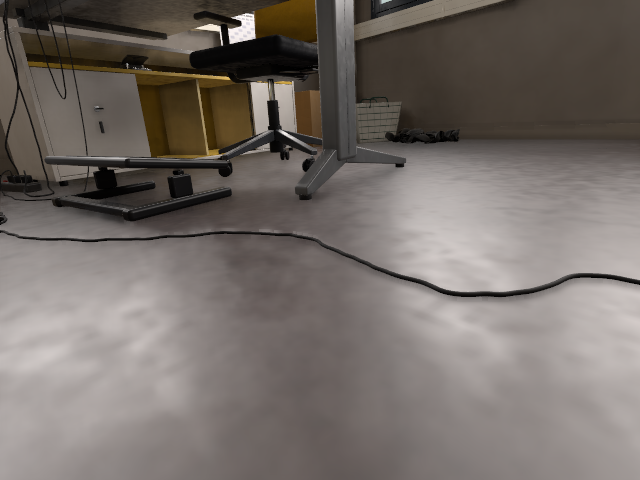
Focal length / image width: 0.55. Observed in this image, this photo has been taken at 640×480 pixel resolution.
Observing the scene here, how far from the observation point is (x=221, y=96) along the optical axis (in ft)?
7.89

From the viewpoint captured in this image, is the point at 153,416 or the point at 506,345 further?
the point at 506,345

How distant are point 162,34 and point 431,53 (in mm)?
1961

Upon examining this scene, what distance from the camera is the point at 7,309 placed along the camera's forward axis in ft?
1.49

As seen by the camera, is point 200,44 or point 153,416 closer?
point 153,416

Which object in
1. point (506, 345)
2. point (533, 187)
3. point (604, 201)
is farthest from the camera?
point (533, 187)

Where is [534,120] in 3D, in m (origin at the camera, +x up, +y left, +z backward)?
(0.803, -1.441, -2.427)

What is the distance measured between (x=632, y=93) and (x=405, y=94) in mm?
1540

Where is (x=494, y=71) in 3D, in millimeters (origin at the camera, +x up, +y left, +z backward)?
(1182, -1225, -2536)

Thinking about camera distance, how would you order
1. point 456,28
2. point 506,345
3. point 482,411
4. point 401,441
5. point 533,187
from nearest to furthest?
point 401,441, point 482,411, point 506,345, point 533,187, point 456,28

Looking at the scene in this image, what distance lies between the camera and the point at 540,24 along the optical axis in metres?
2.27

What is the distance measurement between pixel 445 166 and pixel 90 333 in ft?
4.45

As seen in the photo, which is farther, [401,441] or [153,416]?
[153,416]

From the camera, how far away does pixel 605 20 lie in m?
2.04

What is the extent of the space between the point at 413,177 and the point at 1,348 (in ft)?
3.70

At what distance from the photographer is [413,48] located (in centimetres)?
294.3

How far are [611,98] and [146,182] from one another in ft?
8.31

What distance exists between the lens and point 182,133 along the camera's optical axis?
2153mm

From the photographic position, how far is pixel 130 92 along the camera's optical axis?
165.1 centimetres

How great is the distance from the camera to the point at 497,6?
95.40 inches

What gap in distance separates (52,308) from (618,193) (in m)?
1.14

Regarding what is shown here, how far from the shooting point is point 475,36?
2.57m

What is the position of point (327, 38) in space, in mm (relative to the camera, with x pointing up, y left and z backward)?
(539, -20, -966)
